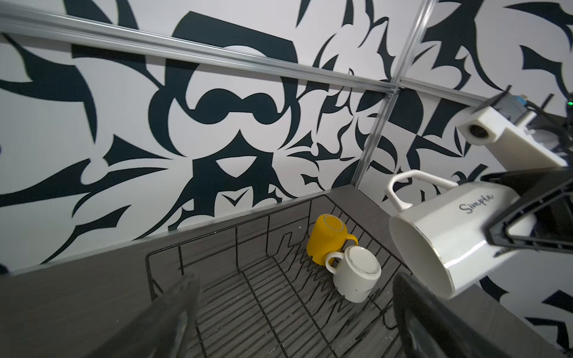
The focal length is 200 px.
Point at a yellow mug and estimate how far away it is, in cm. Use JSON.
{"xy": [328, 239], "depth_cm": 46.4}
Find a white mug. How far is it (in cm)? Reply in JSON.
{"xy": [357, 276], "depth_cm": 41.1}
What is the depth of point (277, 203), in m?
0.74
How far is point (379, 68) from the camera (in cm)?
71.4
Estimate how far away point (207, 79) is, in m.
0.43
